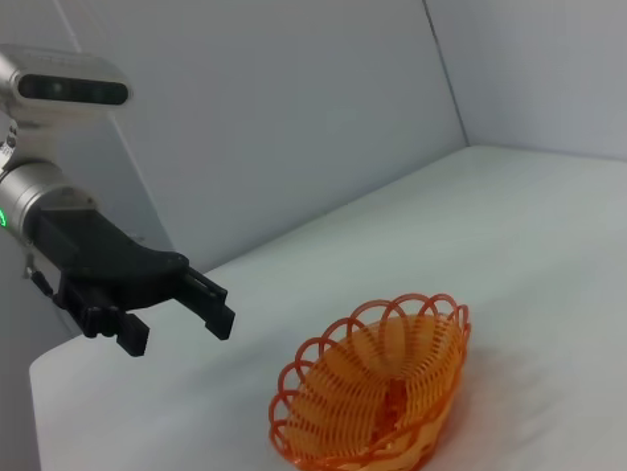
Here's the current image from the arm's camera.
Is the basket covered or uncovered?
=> The basket is uncovered.
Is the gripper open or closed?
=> It is open
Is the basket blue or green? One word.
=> Orange
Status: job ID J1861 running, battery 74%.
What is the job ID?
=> The job ID is J1861.
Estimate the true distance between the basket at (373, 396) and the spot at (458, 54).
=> 0.587 m
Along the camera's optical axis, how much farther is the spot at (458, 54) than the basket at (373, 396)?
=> 0.448 m
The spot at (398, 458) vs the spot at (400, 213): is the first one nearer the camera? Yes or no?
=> yes
